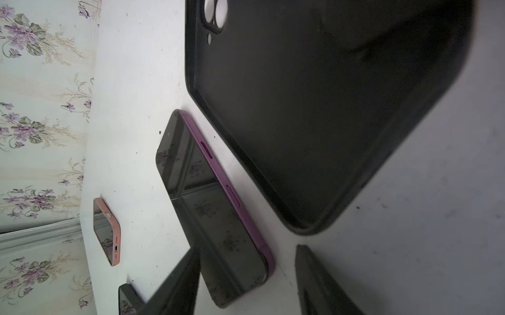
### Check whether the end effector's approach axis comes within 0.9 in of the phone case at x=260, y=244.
Yes

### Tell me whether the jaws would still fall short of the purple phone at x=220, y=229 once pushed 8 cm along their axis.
No

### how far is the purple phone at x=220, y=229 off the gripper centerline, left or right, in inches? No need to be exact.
1 in left to line up with the purple phone at x=220, y=229.

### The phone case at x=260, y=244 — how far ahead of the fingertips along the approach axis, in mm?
That'd be 14 mm.

